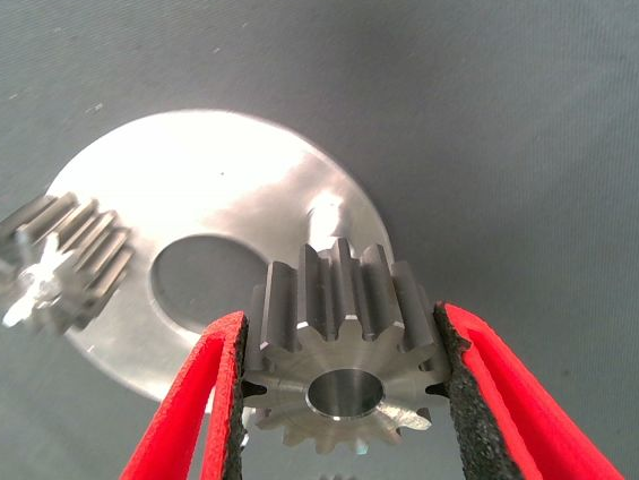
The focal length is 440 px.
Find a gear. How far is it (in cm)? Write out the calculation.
Pixel: (51, 264)
Opposite edges: (16, 210), (96, 316)
Span in the image = √((96 − 16)² + (316 − 210)²) = 133 px
Physical span ≈ 4.2 cm
Distance = focal length × physical span / span in the image = 440 × 4.2 / 133 = 13.9 cm
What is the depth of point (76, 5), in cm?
13.0
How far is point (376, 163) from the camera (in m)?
0.150
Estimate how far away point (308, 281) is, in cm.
8.7
